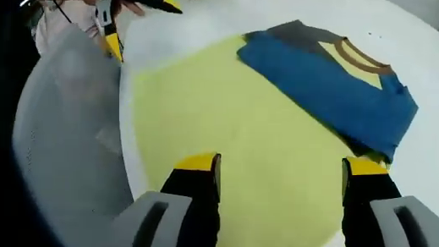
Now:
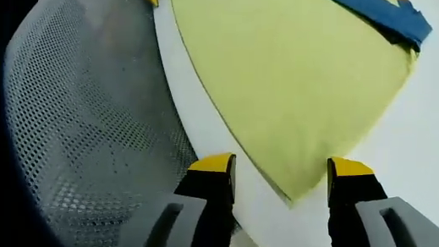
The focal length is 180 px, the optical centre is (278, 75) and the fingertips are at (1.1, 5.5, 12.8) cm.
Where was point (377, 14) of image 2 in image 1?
[348, 116]
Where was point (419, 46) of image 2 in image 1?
[391, 155]
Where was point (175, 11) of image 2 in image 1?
[133, 105]
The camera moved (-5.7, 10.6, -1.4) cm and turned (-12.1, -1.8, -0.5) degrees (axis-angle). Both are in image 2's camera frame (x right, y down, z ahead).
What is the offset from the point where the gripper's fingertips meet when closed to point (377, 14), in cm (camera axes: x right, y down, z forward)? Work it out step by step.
Match in image 1: (348, 116)
Lens distortion: too large to triangulate
Estimated depth ≈ 24.5 cm
Right of the camera ≈ 15.9 cm
Down from the camera ≈ -9.7 cm
From the fingertips = (right, down, depth) - fingertips = (15.9, -9.7, 24.5) - (1.1, 5.5, 12.8) = (14.8, -15.2, 11.7) cm
Would closing now pinch that exact spot? no
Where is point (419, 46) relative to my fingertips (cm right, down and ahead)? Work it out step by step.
Match in image 1: (391, 155)
Lens distortion: too large to triangulate
Estimated depth ≈ 20.1 cm
Right of the camera ≈ 20.6 cm
Down from the camera ≈ -4.3 cm
From the fingertips = (right, down, depth) - fingertips = (20.6, -4.3, 20.1) - (1.1, 5.5, 12.8) = (19.5, -9.8, 7.3) cm
Would closing now pinch that exact spot? no
